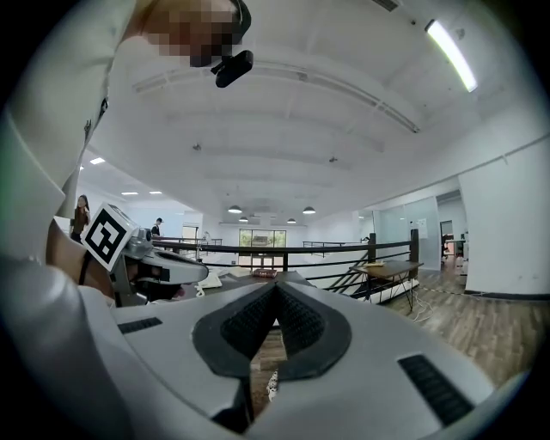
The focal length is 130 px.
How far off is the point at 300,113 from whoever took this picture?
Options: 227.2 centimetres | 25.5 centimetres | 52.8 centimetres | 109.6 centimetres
227.2 centimetres

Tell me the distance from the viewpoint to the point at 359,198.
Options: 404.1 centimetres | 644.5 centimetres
404.1 centimetres

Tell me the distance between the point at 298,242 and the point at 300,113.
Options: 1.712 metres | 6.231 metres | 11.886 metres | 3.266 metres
6.231 metres

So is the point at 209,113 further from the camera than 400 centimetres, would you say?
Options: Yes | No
No

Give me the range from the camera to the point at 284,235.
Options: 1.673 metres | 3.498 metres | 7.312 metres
7.312 metres

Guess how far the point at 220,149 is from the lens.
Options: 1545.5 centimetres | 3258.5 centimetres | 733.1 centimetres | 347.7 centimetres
347.7 centimetres

